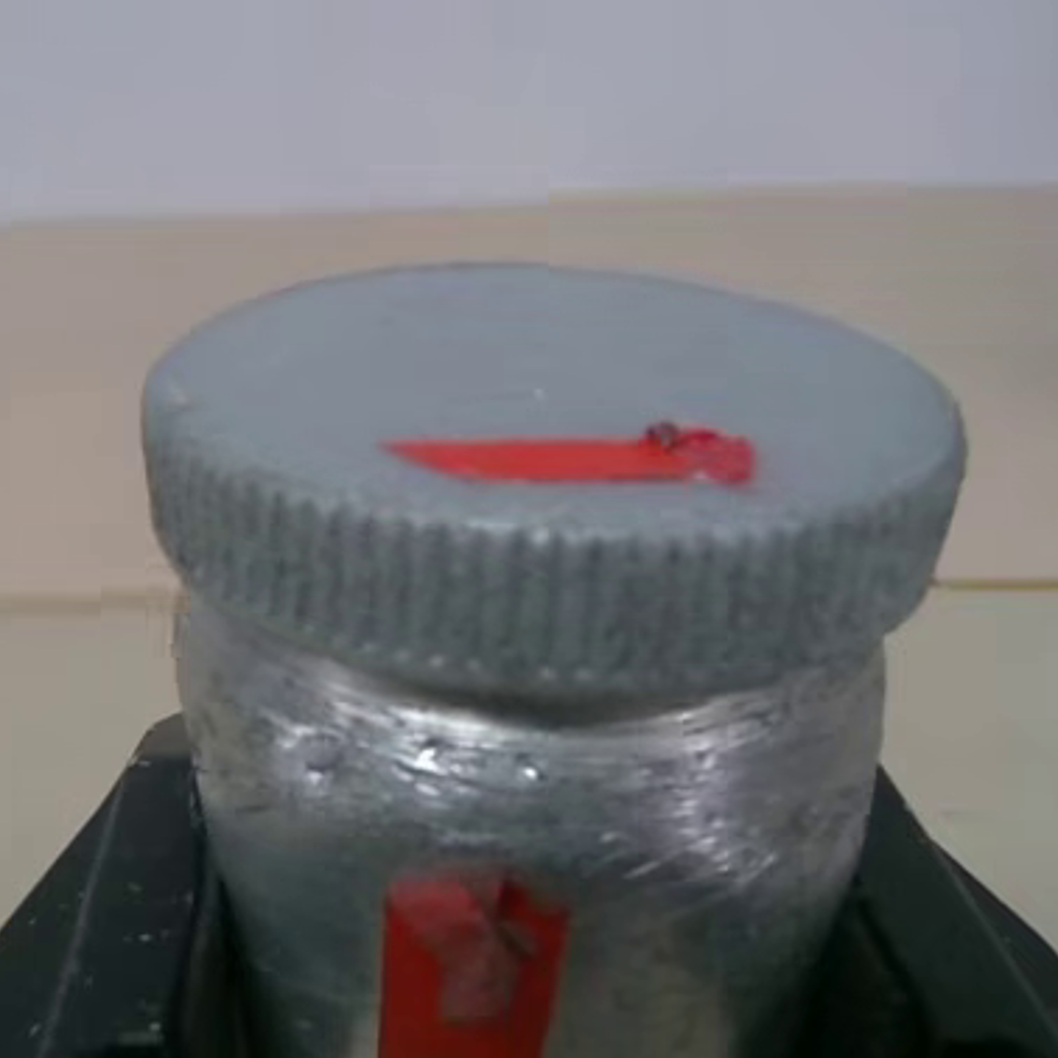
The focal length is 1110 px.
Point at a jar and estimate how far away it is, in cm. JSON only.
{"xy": [555, 936], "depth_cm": 5.8}
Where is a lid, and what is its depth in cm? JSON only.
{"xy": [555, 494], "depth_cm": 5.3}
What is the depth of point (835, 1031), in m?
0.07
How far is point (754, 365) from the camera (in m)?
0.07
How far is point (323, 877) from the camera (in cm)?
6.0
